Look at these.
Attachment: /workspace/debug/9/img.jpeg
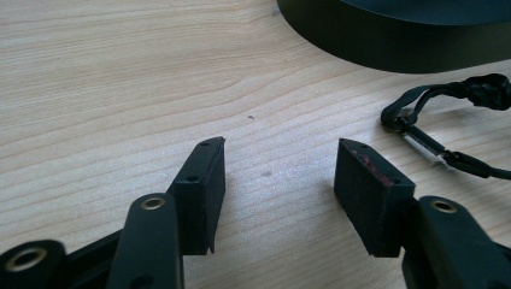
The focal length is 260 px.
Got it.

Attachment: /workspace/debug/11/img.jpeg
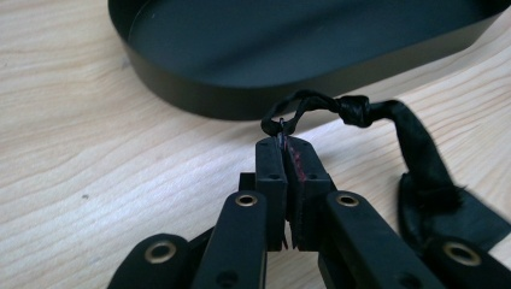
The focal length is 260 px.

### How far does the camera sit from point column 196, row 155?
5.5 inches

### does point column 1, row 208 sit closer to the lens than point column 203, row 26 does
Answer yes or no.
Yes

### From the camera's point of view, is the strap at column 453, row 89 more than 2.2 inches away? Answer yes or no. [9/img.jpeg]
Yes

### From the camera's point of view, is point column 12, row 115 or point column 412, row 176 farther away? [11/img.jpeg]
Point column 12, row 115

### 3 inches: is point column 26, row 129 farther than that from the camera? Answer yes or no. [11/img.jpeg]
Yes

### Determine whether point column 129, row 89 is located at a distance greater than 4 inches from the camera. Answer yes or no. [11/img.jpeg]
Yes

